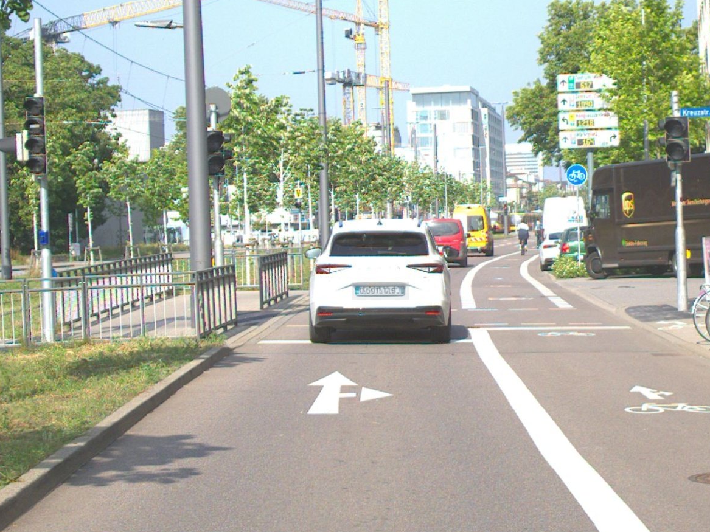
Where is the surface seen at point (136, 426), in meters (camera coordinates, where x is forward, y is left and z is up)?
(15.31, 1.60, -1.17)

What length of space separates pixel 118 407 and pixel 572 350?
9383mm

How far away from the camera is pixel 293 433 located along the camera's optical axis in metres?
15.4

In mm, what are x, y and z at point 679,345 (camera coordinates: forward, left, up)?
(25162, -3928, -959)

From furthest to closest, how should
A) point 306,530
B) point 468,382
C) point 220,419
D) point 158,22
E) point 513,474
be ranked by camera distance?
point 158,22 > point 468,382 > point 220,419 > point 513,474 > point 306,530

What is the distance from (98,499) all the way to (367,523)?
1.72 meters

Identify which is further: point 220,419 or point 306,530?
point 220,419

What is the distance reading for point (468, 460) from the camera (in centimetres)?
1358

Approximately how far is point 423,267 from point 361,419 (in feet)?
30.6

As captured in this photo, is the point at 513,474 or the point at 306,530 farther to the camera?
the point at 513,474

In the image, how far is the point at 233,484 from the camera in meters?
12.3

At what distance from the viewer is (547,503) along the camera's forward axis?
1149cm

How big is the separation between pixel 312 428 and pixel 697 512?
16.7ft

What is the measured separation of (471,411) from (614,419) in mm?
1323

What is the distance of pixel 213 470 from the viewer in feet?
42.8

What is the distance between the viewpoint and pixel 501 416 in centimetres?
1666

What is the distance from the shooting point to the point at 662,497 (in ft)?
38.3

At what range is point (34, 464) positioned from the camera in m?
12.3

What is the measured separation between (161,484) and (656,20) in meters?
58.6

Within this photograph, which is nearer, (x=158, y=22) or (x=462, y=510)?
(x=462, y=510)

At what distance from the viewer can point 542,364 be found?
2251 centimetres

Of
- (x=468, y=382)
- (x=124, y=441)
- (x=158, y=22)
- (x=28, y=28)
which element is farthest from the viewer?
(x=158, y=22)

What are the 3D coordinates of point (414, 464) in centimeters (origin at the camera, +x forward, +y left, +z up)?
(1330, -38, -126)
